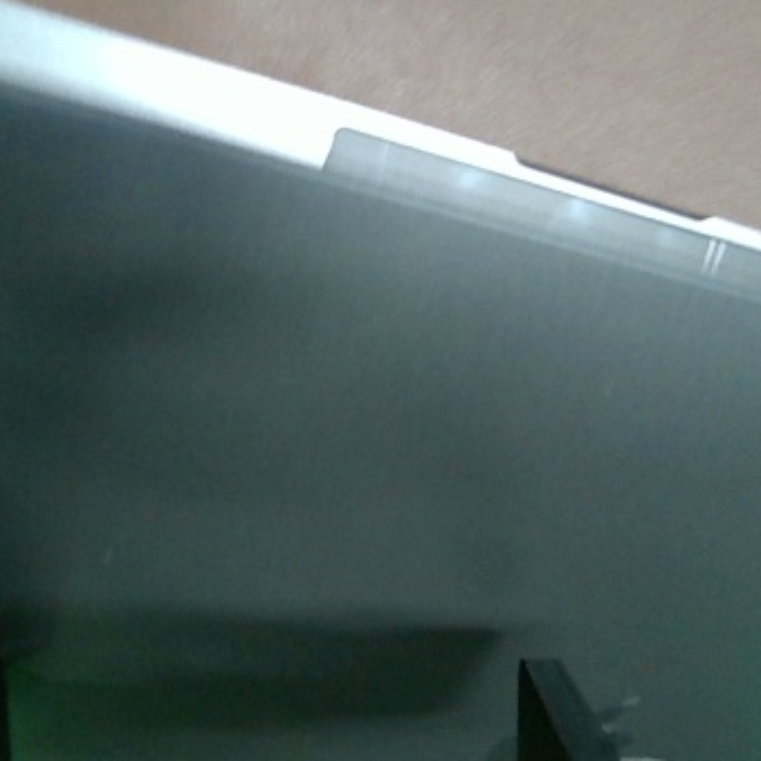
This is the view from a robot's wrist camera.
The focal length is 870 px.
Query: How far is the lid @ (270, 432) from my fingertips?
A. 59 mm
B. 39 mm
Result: A. 59 mm
